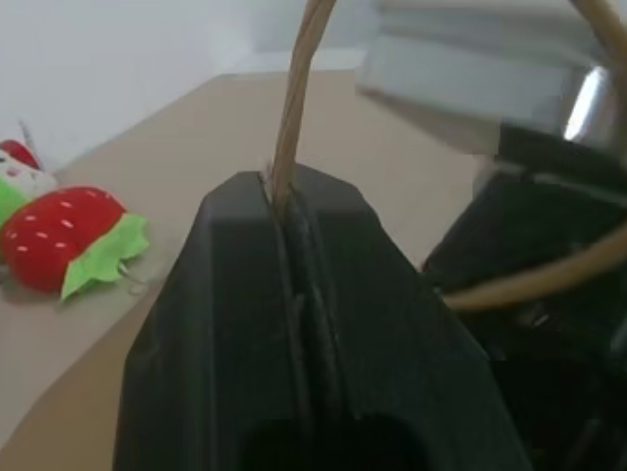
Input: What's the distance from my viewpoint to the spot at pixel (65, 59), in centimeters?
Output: 67.0 centimeters
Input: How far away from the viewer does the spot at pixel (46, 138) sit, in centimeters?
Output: 65.8 centimeters
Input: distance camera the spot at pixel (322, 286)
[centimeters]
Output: 6.8 centimeters
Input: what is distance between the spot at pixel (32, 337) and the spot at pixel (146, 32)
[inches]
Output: 17.2 inches
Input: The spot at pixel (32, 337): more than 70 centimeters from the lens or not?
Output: no
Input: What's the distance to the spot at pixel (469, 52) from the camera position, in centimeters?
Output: 10.2 centimeters
